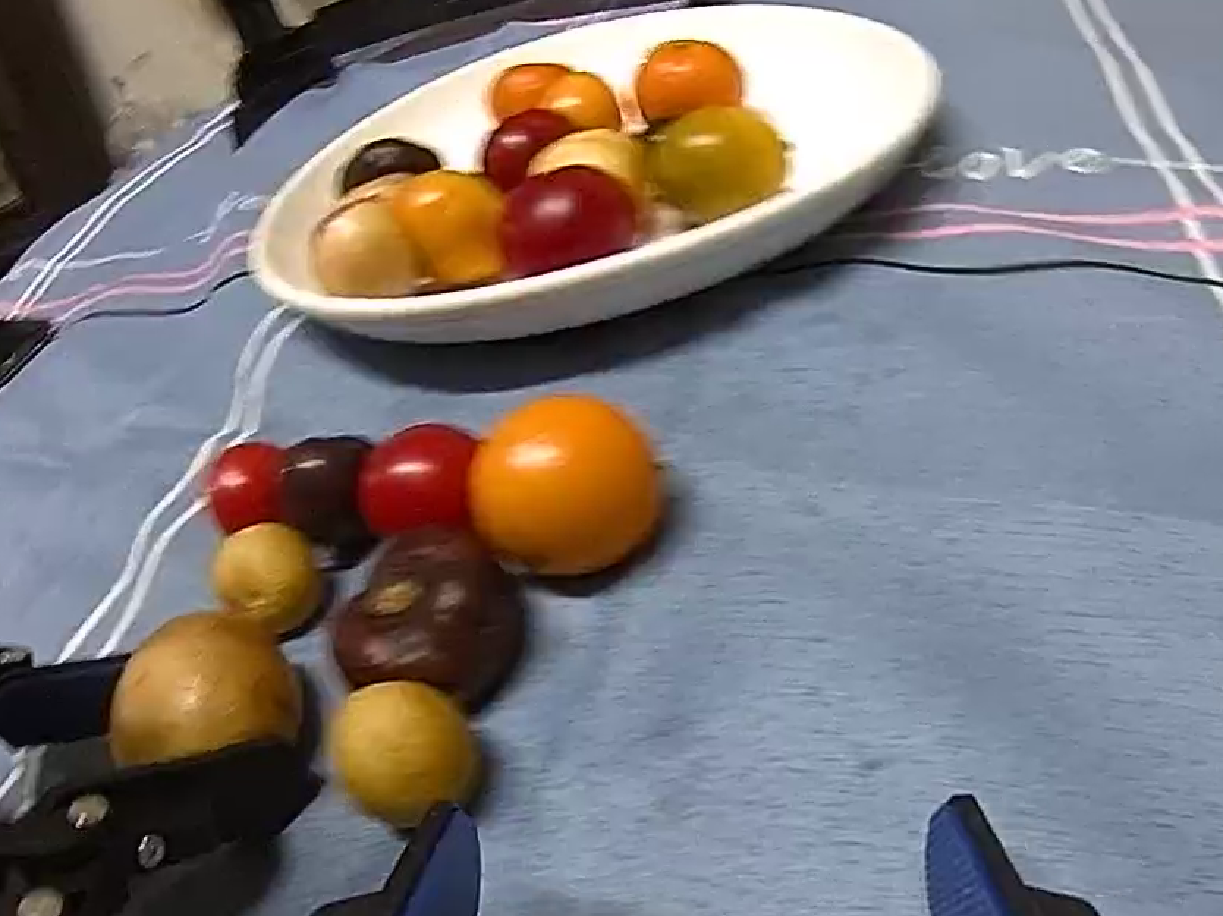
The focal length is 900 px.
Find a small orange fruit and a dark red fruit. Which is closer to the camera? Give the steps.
Small orange fruit: at (560, 481), depth ~ 17.2 cm
Dark red fruit: at (519, 137), depth ~ 27.2 cm
Comparison: 17.2 < 27.2
Answer: small orange fruit
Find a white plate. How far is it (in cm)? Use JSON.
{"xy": [846, 90], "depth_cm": 30.3}
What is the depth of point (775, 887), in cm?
13.8
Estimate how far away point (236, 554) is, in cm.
18.8
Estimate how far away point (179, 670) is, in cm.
15.3
